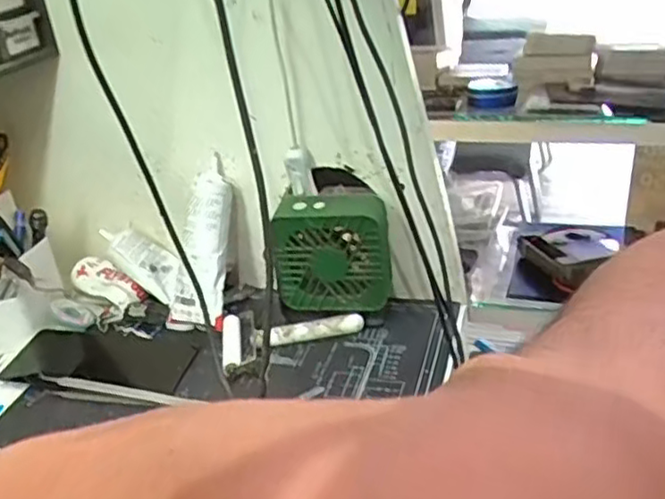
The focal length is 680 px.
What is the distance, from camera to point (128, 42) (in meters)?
0.59

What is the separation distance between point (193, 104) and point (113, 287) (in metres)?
0.20

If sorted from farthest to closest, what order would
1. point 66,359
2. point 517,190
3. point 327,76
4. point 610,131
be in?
point 517,190, point 610,131, point 66,359, point 327,76

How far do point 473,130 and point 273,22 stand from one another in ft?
1.23

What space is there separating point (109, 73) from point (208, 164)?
11.8 centimetres

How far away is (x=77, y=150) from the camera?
0.66 m

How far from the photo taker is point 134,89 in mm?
614

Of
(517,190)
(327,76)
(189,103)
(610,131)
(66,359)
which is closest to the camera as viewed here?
(327,76)

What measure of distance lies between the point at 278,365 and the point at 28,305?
24.0 centimetres

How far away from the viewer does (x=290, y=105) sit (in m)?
0.55

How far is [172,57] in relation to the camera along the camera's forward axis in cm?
57.8

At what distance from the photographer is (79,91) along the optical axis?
0.63 metres

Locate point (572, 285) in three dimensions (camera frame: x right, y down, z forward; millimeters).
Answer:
(324, 49, 924)

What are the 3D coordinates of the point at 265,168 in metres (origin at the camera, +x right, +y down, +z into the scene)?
(-0.060, -0.072, 0.610)

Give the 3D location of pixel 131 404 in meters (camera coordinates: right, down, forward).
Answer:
(-0.163, 0.126, 0.555)

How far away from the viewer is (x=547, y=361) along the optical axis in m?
0.23

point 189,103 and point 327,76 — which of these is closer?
point 327,76

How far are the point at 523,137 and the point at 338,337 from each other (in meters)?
0.35

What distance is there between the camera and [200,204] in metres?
0.60

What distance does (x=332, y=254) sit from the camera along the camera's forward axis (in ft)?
1.88

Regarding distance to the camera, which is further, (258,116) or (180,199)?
(180,199)

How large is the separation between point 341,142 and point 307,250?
9.5cm

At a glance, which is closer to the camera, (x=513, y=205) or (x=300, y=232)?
(x=300, y=232)
